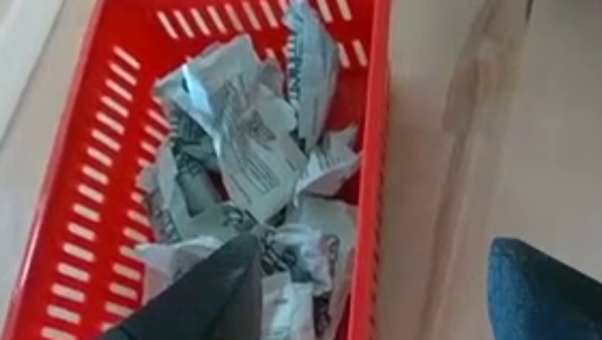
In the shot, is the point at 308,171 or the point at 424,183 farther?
the point at 424,183

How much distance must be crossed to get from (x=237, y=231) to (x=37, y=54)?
170 millimetres

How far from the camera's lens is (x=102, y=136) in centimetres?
25.1

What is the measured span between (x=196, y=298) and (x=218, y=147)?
141 mm

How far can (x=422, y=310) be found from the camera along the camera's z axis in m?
0.230

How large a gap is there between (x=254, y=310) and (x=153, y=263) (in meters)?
0.137

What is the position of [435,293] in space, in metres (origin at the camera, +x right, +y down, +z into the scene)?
(0.044, 0.041, 0.231)

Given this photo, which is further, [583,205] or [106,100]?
[106,100]

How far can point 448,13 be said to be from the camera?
0.273m

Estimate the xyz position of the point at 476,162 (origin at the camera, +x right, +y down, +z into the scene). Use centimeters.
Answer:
(6.1, -0.3, 24.4)

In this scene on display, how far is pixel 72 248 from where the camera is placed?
235 mm

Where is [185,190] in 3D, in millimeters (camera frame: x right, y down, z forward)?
(-41, 7, 251)

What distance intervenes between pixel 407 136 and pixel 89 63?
0.119 meters

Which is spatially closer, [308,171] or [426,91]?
[308,171]

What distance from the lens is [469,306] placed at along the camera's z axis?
0.225m

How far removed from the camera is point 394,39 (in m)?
0.275

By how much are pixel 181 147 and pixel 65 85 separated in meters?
0.103

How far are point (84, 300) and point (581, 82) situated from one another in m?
0.187

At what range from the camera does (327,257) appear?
21.6cm

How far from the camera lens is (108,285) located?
244 mm

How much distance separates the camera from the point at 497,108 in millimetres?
249
